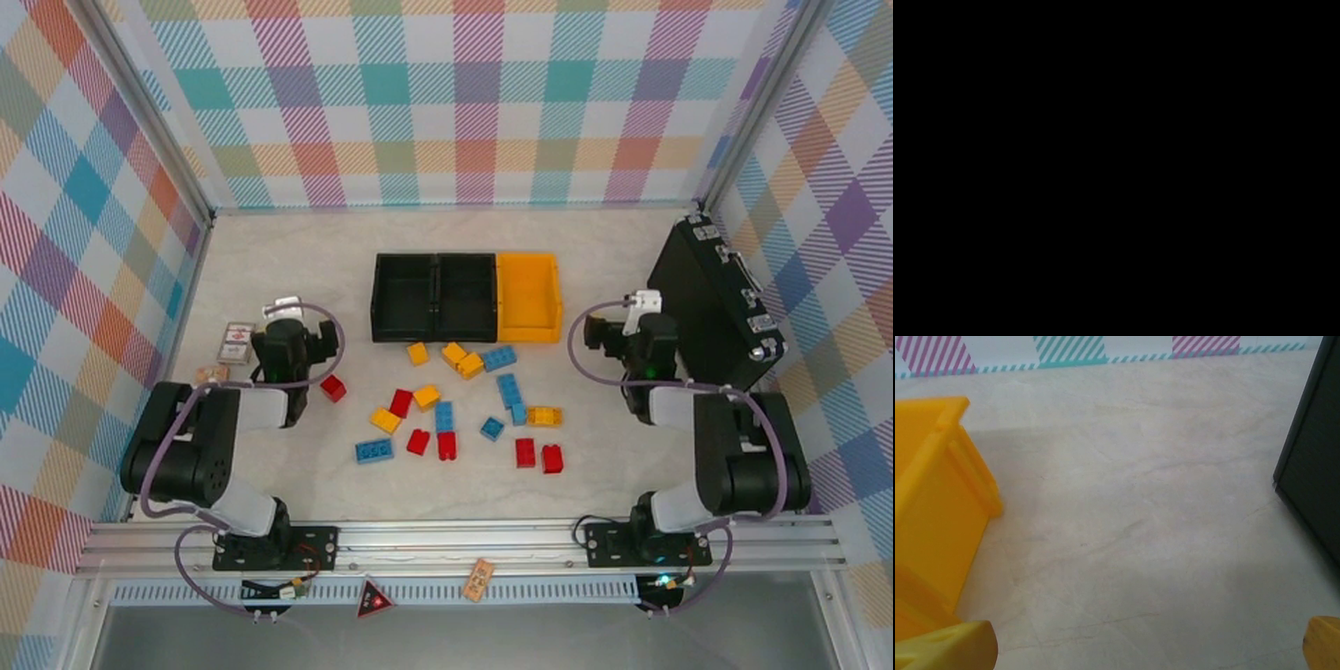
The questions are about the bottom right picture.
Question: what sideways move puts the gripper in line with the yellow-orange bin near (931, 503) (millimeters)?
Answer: 115 mm left, approximately.

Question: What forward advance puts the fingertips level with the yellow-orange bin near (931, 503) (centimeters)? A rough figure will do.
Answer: Around 8 cm forward.

